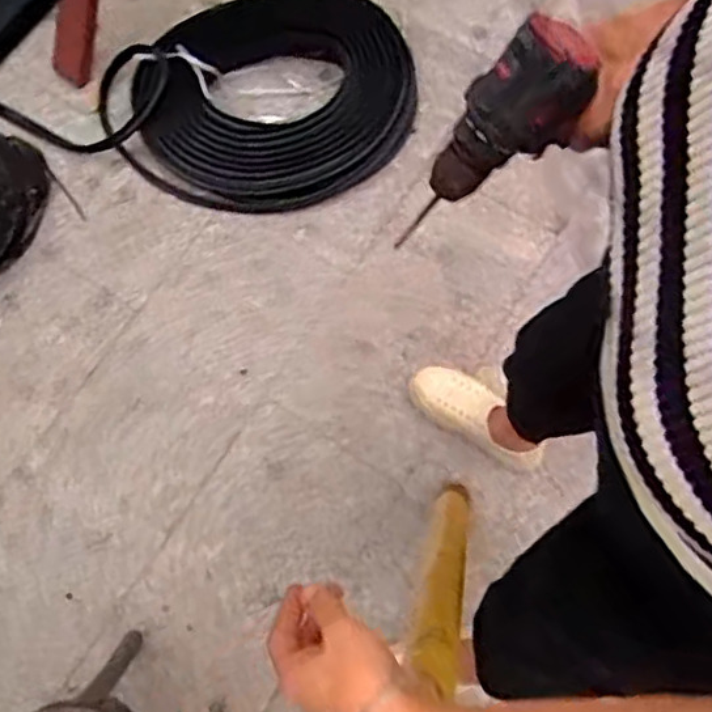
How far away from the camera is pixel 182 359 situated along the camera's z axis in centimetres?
137.4

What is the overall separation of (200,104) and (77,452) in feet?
2.44

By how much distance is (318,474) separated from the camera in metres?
1.34

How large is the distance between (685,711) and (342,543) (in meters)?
0.96

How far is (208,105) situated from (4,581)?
3.250 feet

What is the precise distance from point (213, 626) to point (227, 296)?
1.928 feet

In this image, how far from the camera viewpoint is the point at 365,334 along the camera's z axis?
143.2cm

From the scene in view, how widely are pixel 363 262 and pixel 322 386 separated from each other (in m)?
0.26

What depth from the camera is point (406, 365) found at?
141.8 centimetres

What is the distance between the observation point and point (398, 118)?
1.55m

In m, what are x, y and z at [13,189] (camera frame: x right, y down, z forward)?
(-0.641, -0.313, 1.349)

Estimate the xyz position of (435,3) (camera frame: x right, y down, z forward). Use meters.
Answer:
(0.175, -0.799, 1.726)

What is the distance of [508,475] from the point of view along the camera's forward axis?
1370 mm

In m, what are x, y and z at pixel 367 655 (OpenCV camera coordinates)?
(0.005, 0.177, 0.459)

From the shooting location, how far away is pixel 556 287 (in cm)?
149.3

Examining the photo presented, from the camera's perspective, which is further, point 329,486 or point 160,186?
point 160,186

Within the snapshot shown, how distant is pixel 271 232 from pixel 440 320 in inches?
14.40

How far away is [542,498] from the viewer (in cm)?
136.0

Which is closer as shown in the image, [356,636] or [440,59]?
[356,636]

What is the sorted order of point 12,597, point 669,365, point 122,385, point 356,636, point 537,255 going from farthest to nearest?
1. point 537,255
2. point 122,385
3. point 12,597
4. point 356,636
5. point 669,365

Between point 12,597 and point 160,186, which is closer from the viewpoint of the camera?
point 12,597

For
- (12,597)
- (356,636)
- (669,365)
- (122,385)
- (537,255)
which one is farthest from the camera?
(537,255)

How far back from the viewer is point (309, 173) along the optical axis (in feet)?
4.97
